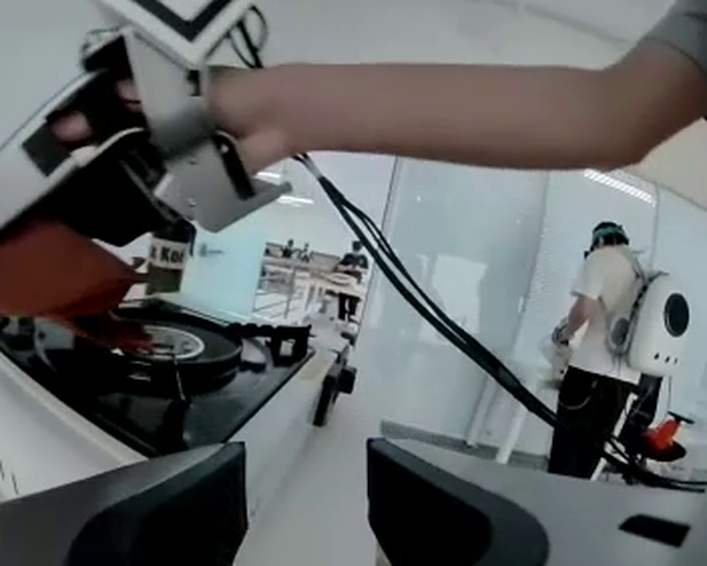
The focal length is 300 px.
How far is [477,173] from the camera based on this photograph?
2187 mm

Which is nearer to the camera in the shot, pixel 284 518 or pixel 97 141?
pixel 97 141

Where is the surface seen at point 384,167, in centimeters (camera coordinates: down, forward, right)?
(-92.3, 236.4, 26.1)

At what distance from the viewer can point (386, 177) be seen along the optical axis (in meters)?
2.363

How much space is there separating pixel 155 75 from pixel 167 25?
24 millimetres

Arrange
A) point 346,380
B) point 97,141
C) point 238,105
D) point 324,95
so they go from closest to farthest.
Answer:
point 97,141
point 238,105
point 324,95
point 346,380

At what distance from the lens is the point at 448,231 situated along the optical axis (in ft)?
7.340

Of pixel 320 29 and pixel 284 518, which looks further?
pixel 320 29

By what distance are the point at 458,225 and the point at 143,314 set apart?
2.262 metres

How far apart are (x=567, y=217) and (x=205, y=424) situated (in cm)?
269.7

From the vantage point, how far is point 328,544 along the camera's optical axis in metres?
0.154

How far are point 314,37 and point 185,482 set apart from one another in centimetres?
289.5

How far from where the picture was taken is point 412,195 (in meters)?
2.230

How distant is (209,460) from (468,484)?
6.9 centimetres

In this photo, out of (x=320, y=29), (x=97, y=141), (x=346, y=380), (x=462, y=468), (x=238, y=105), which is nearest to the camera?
(x=462, y=468)

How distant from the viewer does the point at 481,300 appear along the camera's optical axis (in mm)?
2259

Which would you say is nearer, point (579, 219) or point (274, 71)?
point (274, 71)

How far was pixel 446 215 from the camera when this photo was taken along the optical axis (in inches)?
87.73

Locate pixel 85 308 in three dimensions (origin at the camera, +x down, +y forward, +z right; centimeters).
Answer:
(1.3, 12.7, -14.5)

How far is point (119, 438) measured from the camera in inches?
3.78

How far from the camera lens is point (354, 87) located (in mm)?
161

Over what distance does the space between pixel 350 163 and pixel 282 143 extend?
2413 mm

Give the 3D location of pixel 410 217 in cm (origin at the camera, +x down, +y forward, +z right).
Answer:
(-48.5, 224.2, 42.9)
